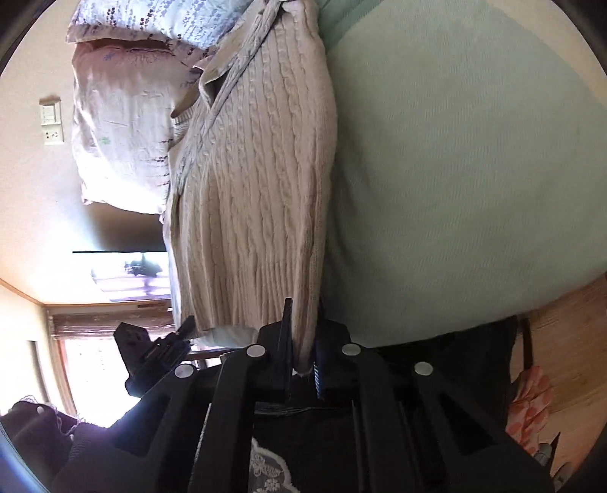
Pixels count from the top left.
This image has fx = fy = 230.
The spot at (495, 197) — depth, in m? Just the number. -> 0.07
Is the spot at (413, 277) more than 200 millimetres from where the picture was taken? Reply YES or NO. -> NO
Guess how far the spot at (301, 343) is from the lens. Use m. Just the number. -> 0.10
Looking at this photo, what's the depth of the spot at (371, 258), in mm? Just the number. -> 115
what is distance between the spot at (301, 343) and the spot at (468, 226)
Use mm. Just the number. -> 87
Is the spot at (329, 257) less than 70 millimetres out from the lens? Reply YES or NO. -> NO
